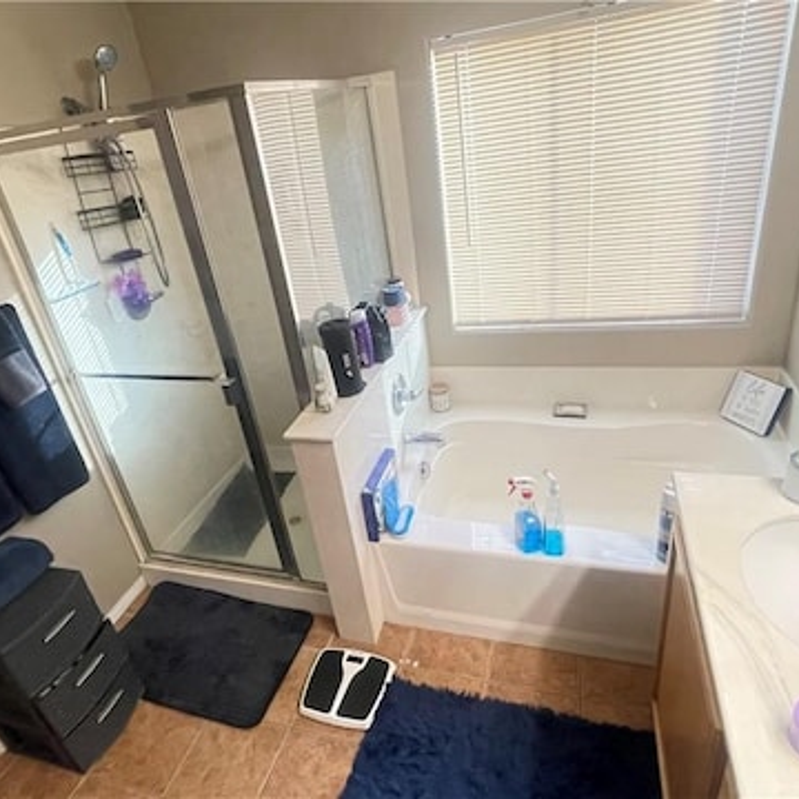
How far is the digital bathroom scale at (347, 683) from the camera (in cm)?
180.6
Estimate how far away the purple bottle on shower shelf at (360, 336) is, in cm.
182.0
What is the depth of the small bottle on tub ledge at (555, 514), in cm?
177.2
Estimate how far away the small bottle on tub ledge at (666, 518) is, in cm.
162.9
